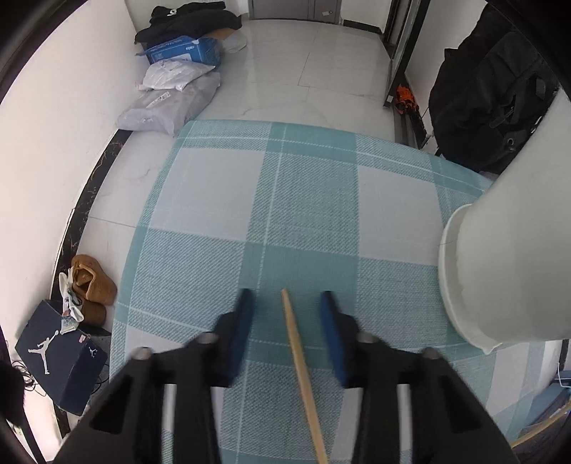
Find the real distance, not the image one, between the teal-and-white checked tablecloth located at x=307, y=200 and point x=393, y=209. In m, please. Reply in plain English.
=> 0.06 meters
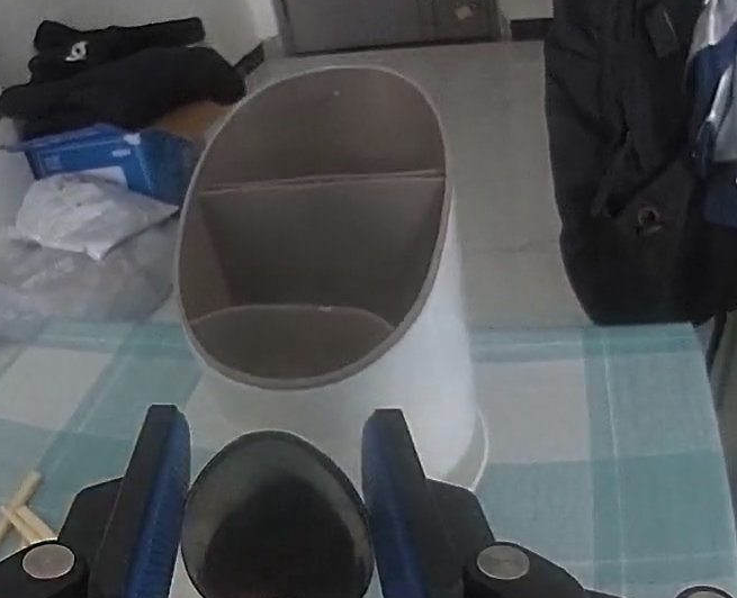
Find the real distance, not the image one, between the dark metal spoon located at x=278, y=536 and the white utensil holder located at x=436, y=356. In m, please. Reply in plain English.
=> 0.15 meters
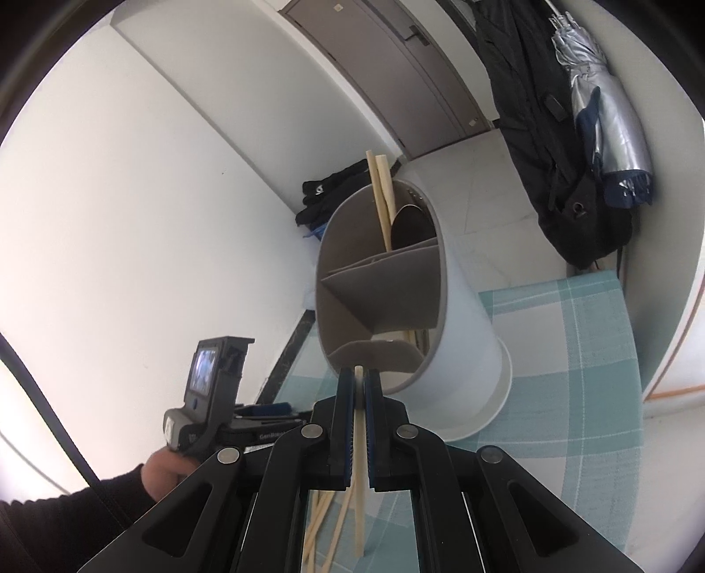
Find the real distance, not the image one, between the teal plaid cloth located at x=573, y=397 and the white holder located at x=445, y=335. In m, please. Reply in plain English.
=> 0.14 meters
